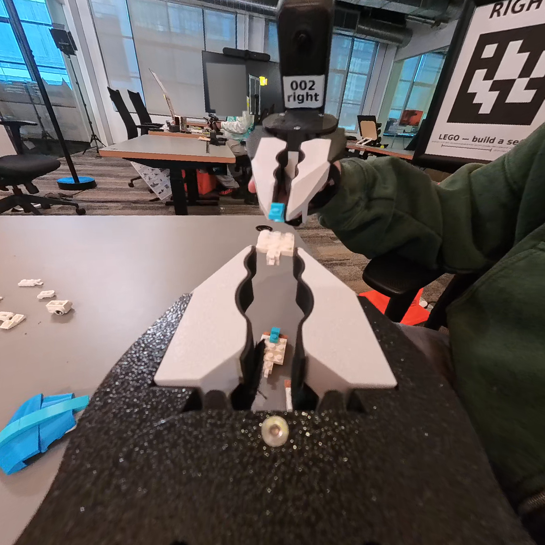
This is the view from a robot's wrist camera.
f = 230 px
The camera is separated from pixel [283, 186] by 22.1 centimetres.
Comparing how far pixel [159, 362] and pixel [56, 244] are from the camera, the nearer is pixel [159, 362].
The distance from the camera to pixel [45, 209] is 216.2 centimetres.
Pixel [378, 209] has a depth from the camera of 28.4 centimetres.
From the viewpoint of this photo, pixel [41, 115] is 393.2 centimetres away.
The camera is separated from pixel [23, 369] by 18.4 centimetres.
